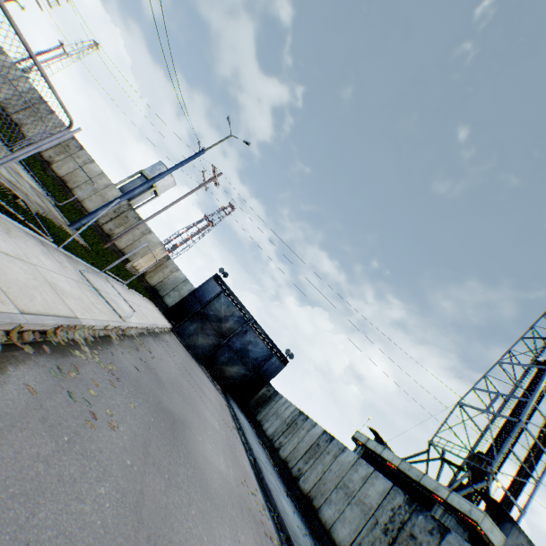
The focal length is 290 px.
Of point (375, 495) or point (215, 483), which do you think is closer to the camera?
point (215, 483)

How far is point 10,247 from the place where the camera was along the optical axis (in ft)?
16.6

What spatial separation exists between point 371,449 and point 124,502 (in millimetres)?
27121

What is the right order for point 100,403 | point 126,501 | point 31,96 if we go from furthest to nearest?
1. point 31,96
2. point 100,403
3. point 126,501

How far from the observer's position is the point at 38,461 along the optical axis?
8.50 feet

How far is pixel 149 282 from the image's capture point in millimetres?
25895

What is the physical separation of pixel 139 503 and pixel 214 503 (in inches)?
104

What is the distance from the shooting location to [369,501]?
10.7 meters

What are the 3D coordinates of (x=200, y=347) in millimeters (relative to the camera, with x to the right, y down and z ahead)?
(-6592, 6758, 26024)

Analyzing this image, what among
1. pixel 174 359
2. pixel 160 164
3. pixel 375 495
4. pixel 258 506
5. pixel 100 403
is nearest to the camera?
pixel 100 403

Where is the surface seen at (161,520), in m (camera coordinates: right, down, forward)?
(-1.38, 3.08, 3.58)

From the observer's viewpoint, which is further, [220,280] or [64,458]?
[220,280]

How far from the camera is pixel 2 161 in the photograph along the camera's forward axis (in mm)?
4940

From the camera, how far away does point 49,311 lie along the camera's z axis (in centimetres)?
458

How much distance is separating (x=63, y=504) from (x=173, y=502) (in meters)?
2.14

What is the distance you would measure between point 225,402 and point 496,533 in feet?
56.5

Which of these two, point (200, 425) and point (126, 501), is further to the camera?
point (200, 425)

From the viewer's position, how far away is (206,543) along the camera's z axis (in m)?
4.12

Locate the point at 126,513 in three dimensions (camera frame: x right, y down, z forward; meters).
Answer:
(-1.58, 2.60, 3.12)

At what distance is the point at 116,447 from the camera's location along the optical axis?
12.7 ft

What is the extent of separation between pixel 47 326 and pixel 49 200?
13.1m

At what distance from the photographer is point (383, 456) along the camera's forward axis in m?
23.3

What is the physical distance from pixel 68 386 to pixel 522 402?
34074mm
